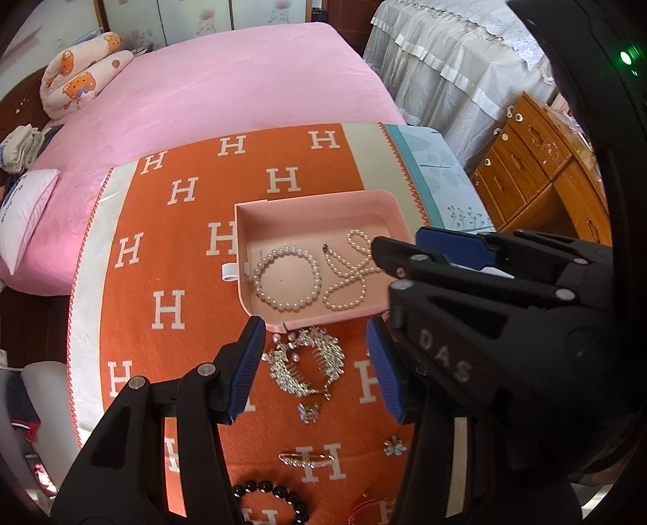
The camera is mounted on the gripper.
[request] Camera-wise, the spot at pixel (201,65) or the hairpin at (311,461), which is closer?
[reply] That would be the hairpin at (311,461).
[request] Report the depth value at the silver hair comb at (308,366). In cm, please.
[reply] 23.1 centimeters from the camera.
[request] For this photo, is the spot at pixel (491,280) or the small butterfly clip at (308,413) closer to the camera?
[reply] Pretty sure it's the spot at pixel (491,280).
[request] how far the spot at pixel (245,412) from the small butterfly clip at (308,413)
In cm, please.
[reply] My estimate is 6.4 centimeters.
